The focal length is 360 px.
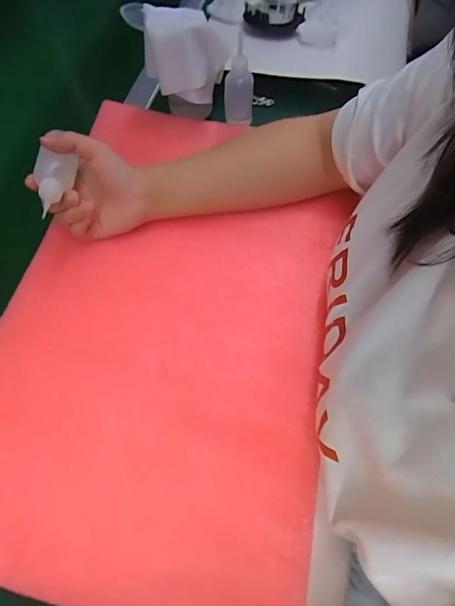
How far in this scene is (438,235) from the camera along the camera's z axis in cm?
22.0

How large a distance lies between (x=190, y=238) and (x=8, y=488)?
0.970 feet

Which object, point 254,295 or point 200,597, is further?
point 254,295

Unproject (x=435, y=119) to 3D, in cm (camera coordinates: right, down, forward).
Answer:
(14.9, -13.1, 25.6)

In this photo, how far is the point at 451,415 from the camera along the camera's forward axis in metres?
0.188

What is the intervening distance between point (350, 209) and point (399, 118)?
13.2 cm

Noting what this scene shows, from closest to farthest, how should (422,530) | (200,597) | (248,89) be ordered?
1. (422,530)
2. (200,597)
3. (248,89)

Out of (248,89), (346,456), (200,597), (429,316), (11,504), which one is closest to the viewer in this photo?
(429,316)

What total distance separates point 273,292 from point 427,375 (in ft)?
0.655

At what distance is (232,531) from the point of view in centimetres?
29.0

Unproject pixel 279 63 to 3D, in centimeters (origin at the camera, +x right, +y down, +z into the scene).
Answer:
(7.8, -36.2, 54.1)

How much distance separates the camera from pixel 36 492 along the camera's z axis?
307mm

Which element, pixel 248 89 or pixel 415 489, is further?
pixel 248 89

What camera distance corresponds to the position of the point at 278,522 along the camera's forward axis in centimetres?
29.2

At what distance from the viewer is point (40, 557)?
0.933 feet

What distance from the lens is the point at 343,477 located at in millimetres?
238

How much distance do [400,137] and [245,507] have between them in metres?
0.339

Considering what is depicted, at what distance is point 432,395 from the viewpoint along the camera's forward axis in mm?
199

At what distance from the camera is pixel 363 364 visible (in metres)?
0.239

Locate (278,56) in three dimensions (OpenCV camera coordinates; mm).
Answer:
(76, -368, 534)

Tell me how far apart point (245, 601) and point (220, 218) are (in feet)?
1.170

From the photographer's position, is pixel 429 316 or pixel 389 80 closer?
pixel 429 316

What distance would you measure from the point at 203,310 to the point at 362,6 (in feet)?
1.867
